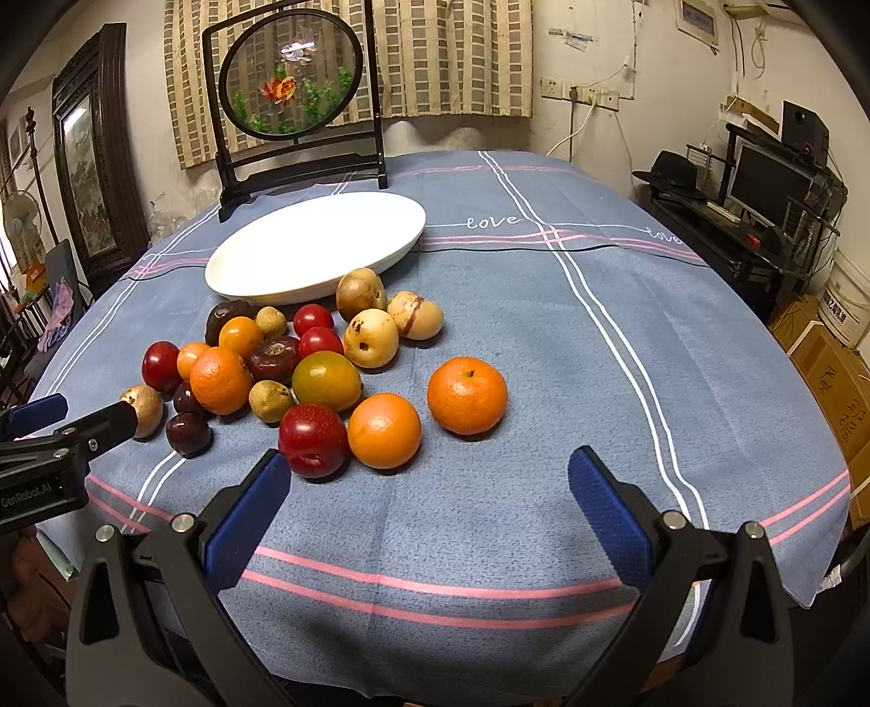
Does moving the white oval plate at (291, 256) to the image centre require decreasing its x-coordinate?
no
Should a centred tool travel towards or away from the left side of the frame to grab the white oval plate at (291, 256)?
towards
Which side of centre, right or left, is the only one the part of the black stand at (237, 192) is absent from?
right
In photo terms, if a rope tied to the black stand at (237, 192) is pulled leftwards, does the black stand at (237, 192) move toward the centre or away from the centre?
away from the centre
